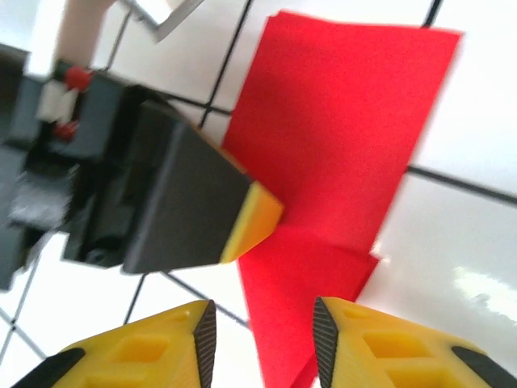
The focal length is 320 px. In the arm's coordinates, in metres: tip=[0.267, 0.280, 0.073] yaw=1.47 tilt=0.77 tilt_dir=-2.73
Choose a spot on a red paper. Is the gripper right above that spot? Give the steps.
Red paper: at (334, 104)
Spot straight below the gripper: (320, 293)
Offset right in the picture ~ 0.013 m
Offset up in the picture ~ 0.090 m
Picture right, in the arm's axes = (cos(yaw), sin(yaw)) = (cos(1.47), sin(1.47)) = (0.101, 0.995)
Picture up, in the arm's axes = (-sin(yaw), cos(yaw)) = (-0.995, 0.101)
Move = offset right * picture right + offset up * picture up = 0.013 * (0.101, 0.995) + 0.090 * (-0.995, 0.101) = (-0.088, 0.022) m
Goal = tip + move = (0.267, 0.280) + (-0.088, 0.022) = (0.179, 0.302) m
Distance to move = sqrt((-0.088)**2 + 0.022**2) = 0.091 m
Lined up (within 0.02 m)? 0.091 >= 0.02, so no
